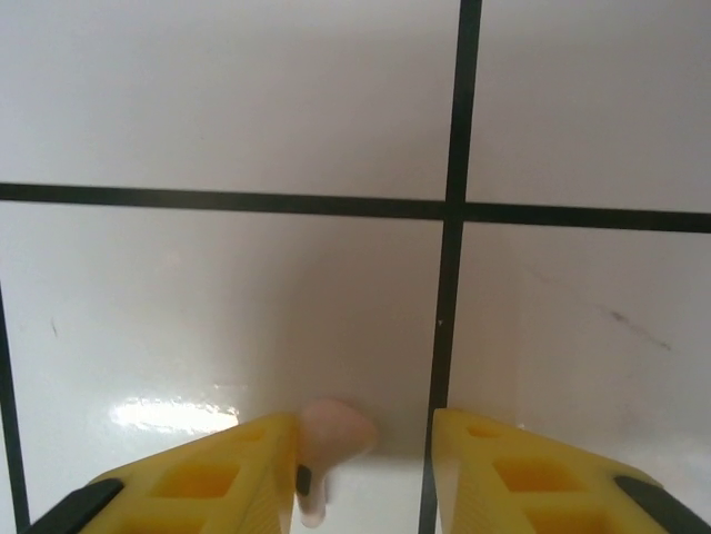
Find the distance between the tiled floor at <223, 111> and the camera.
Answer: 8.6 centimeters
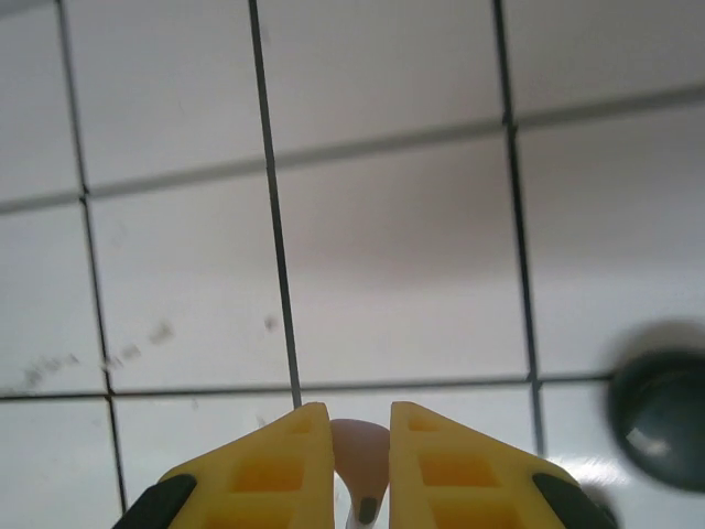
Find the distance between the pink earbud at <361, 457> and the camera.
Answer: 9.3 centimeters
